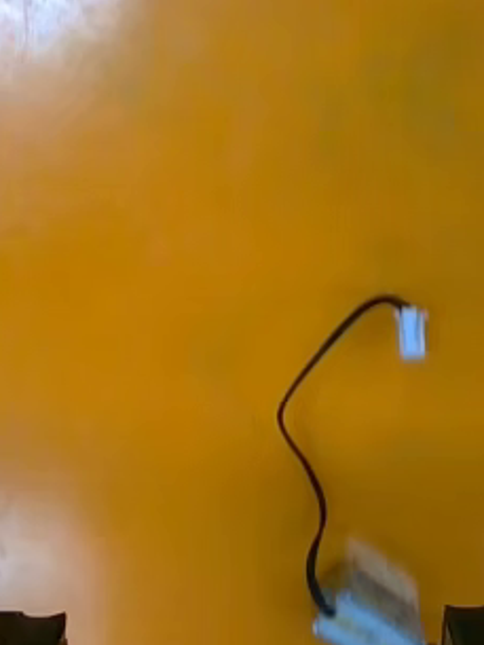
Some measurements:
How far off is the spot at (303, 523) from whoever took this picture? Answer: 0.168 m
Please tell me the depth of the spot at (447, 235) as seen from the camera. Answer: 0.150 m
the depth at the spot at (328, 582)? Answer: 0.172 m
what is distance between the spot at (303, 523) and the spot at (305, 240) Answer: 0.057 m
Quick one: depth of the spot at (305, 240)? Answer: 0.151 m
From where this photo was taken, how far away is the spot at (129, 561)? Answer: 0.171 m
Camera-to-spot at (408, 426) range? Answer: 0.162 m
